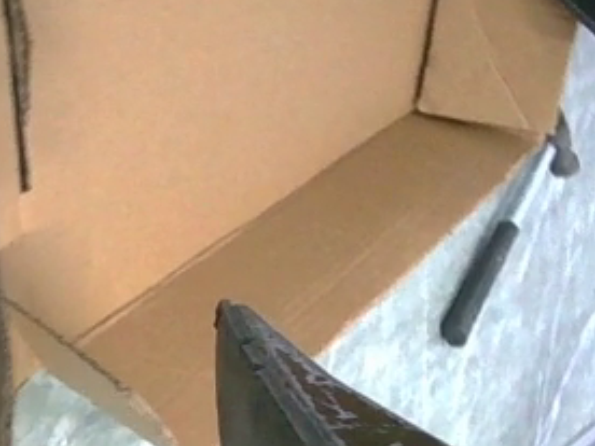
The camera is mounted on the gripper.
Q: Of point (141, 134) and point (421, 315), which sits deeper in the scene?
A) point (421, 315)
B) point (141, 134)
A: A
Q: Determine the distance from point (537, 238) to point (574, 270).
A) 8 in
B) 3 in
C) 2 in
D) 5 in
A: B
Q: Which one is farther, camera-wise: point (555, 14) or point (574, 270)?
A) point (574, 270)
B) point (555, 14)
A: A
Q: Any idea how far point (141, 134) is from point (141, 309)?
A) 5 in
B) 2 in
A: B
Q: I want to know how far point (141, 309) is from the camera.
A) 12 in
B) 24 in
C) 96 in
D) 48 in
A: A
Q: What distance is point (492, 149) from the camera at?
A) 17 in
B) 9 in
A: A
